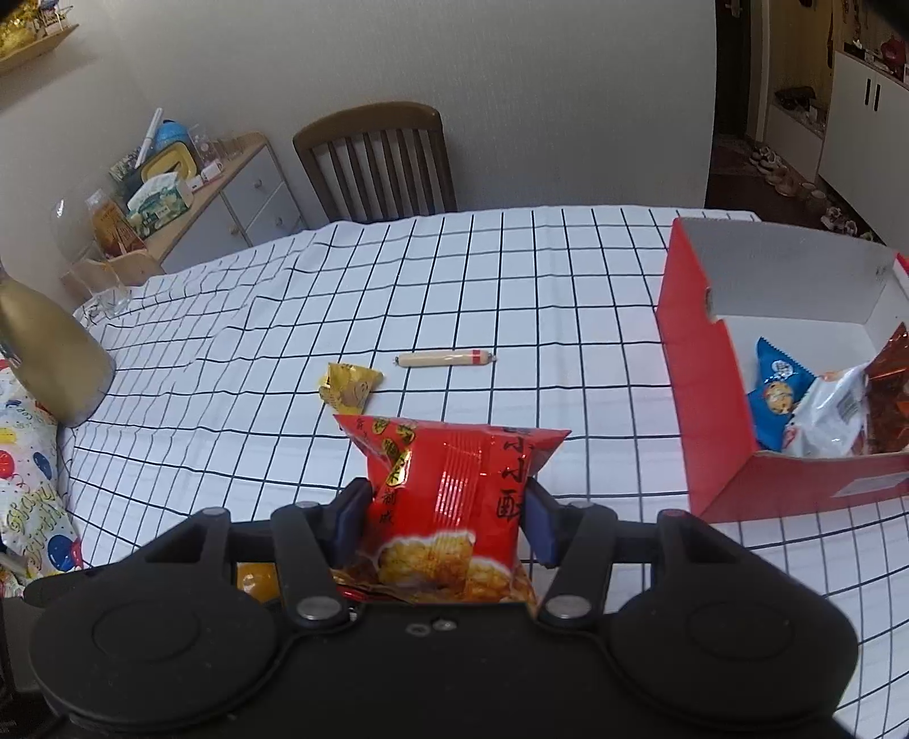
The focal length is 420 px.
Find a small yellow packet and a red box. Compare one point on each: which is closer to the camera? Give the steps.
Small yellow packet: at (345, 386), depth ≈ 34.6 cm
Red box: at (711, 335), depth ≈ 22.8 cm
Comparison: 22.8 < 34.6
Closer: red box
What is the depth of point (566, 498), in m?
0.287
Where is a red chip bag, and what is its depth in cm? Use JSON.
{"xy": [443, 514], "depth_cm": 12.0}
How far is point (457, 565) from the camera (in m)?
0.114
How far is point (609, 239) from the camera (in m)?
0.445
